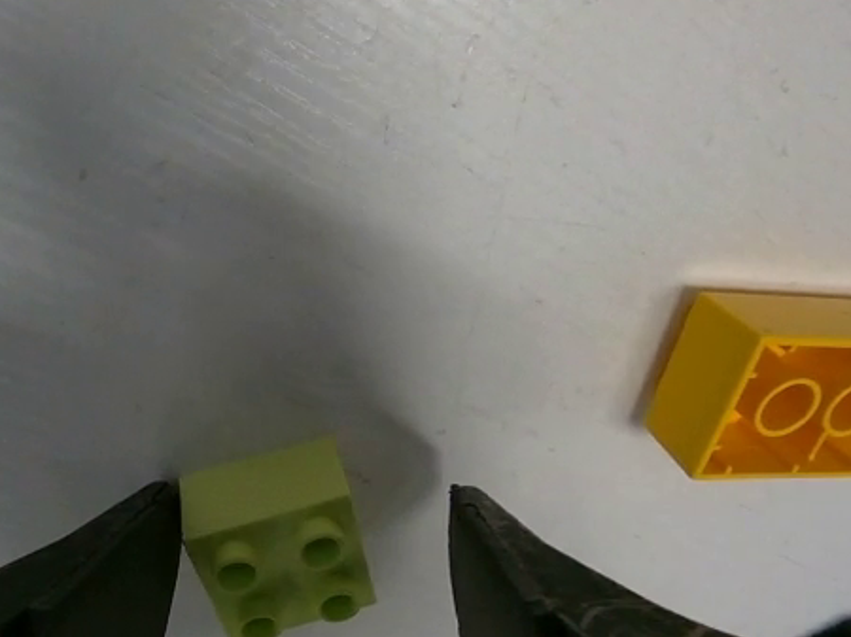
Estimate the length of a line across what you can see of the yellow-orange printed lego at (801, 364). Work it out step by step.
Real span ≈ 3.6 cm
Opposite edges: (801, 297), (801, 475)
Apparent span = 475 - 297 = 178 px
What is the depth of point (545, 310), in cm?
14.2
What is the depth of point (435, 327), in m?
0.140
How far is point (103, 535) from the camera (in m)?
0.111
